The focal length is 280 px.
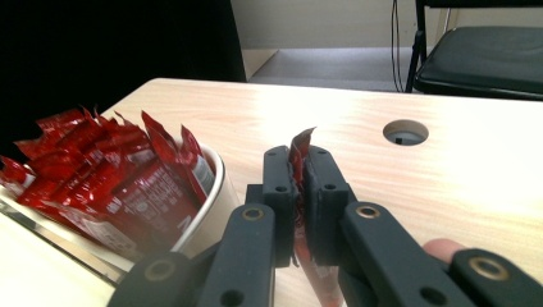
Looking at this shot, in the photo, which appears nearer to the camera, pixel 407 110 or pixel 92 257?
pixel 92 257

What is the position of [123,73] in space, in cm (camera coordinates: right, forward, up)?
(-62.3, 117.3, 34.3)

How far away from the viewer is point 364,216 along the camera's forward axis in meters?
0.071

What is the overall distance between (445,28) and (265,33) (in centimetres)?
95.1

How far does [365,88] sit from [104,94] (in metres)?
1.312

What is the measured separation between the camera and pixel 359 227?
6.7 cm

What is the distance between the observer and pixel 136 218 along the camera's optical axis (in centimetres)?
12.4

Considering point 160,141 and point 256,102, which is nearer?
point 160,141

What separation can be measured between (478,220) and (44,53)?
126.5cm

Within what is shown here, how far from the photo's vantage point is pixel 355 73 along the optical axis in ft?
5.758

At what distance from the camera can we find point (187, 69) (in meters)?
1.378

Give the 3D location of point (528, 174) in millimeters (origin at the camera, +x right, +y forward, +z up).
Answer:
(239, 256, -19)

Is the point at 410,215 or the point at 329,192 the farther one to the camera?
the point at 410,215

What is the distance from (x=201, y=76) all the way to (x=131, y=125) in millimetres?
1338

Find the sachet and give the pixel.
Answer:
[300,150]

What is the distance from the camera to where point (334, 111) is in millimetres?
396

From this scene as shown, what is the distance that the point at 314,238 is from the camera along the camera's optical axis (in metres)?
0.084

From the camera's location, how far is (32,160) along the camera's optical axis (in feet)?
0.531
